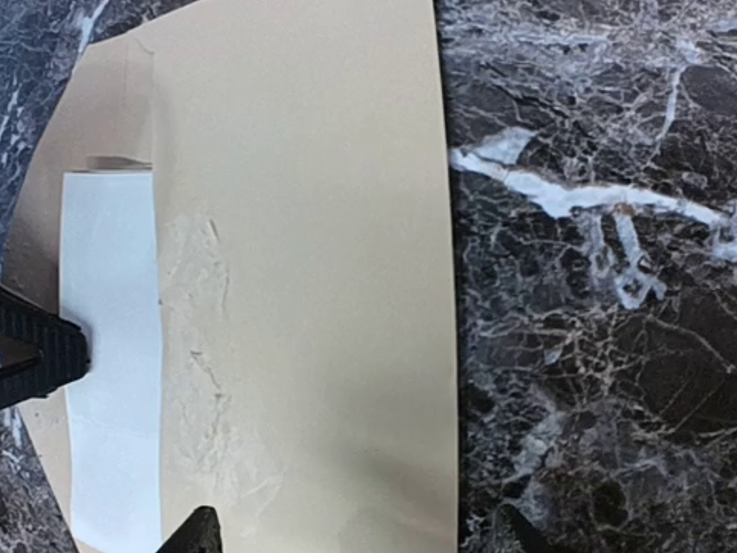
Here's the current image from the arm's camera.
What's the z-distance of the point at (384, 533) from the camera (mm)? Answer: The depth is 118 millimeters.
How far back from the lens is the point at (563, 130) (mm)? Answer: It's 110 millimeters away.
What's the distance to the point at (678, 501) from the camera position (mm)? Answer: It's roughly 94 millimeters from the lens.
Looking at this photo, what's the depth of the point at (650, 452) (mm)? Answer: Somewhere near 98 millimeters.
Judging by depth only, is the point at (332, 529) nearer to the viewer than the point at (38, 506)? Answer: yes
